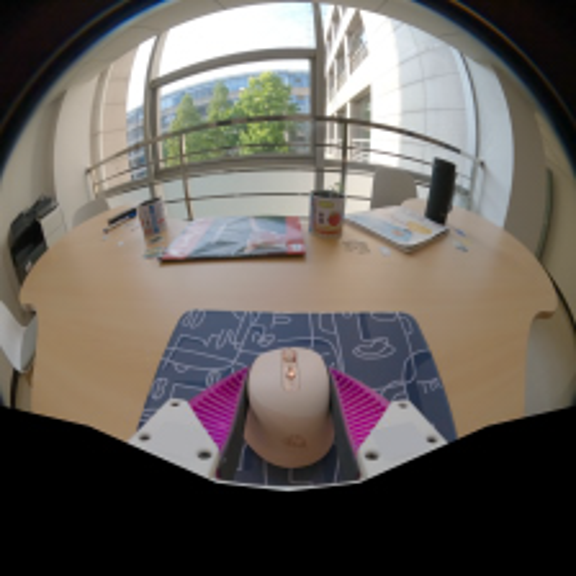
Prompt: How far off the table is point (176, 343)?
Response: 0.00 m

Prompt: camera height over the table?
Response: 0.20 m

